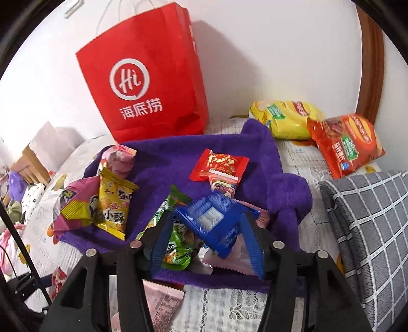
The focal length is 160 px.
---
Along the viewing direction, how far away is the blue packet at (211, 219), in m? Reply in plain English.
It's roughly 0.108 meters from the lens.

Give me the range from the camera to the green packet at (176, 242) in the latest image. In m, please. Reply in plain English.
0.127 meters or so.

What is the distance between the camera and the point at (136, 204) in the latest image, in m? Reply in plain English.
The point at (136, 204) in the latest image sits about 0.208 meters away.

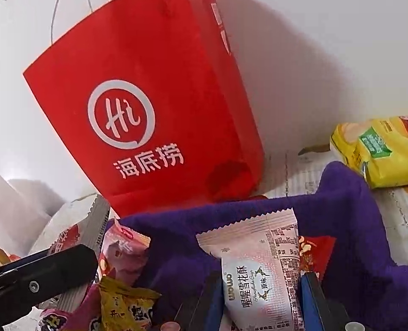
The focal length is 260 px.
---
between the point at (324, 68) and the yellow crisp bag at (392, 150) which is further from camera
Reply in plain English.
That's the point at (324, 68).

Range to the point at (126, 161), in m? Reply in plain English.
0.309 meters from the camera.

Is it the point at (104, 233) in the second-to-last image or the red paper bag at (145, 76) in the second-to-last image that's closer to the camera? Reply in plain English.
Closer: the point at (104, 233) in the second-to-last image

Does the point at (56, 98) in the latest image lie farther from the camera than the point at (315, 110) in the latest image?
No.

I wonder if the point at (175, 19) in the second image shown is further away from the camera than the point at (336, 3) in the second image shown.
No.

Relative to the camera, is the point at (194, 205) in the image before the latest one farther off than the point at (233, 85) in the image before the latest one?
No.

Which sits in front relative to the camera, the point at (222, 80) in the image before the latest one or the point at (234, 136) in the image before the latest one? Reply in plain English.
It's the point at (234, 136) in the image before the latest one.

